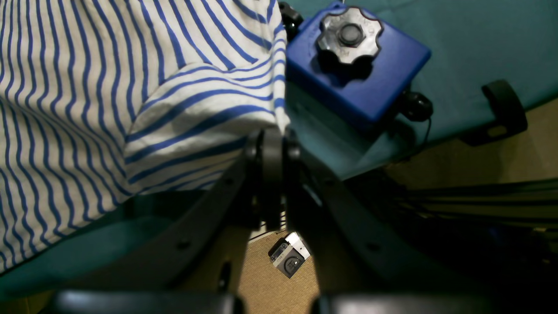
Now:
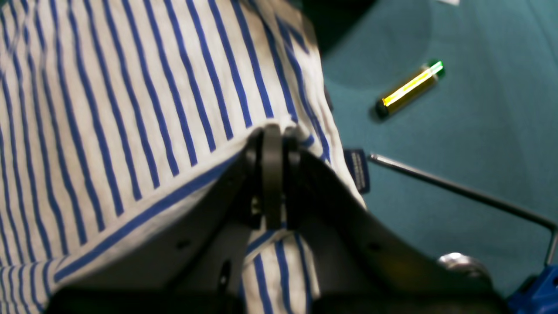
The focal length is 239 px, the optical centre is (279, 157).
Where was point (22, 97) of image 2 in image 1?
out of view
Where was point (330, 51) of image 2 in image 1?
out of view
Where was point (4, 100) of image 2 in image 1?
out of view
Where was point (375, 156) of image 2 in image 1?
out of view
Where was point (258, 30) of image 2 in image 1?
out of view
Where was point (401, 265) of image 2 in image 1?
on the gripper
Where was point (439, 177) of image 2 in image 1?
out of view
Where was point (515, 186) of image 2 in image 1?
out of view
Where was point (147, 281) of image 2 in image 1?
on the gripper
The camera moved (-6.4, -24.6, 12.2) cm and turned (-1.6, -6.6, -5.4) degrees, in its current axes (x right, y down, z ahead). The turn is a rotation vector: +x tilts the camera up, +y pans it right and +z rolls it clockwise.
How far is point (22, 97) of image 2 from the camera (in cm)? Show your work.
Match in image 1: out of view, so can't triangulate
Depth by eye ≈ 20.7 cm
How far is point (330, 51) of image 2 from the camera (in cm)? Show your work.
Match in image 1: out of view, so can't triangulate
Depth by eye ≈ 18.8 cm
